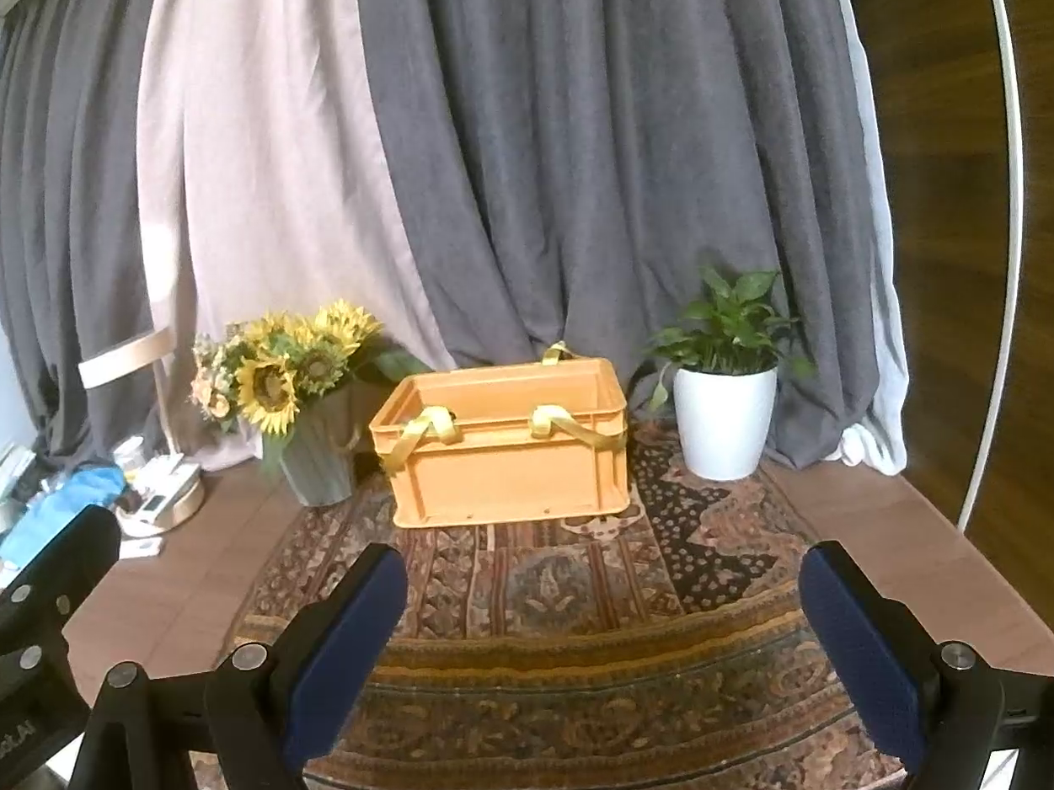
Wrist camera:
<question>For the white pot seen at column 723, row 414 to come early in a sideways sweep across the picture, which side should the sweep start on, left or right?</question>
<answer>right</answer>
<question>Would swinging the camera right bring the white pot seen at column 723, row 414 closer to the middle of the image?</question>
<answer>yes</answer>
